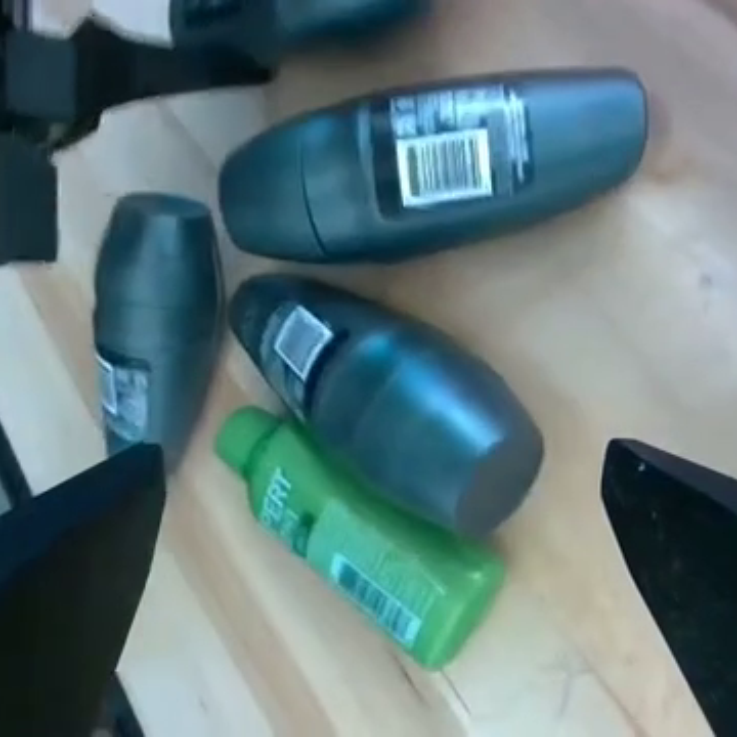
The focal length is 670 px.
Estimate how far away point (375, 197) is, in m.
0.168
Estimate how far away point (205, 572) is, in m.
0.258
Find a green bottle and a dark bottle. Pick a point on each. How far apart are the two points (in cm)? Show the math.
Green bottle: pixel (361, 543), depth ≈ 18.6 cm
Dark bottle: pixel (389, 400), depth ≈ 16.3 cm
Offset across the image ≈ 4.1 cm
Depth offset = 18.6 − 16.3 = 2.3 cm
Straight-line distance = √(offset across the image² + depth offset²) = √(4.1² + 2.3²) = 4.7 cm
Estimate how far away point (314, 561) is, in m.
0.199
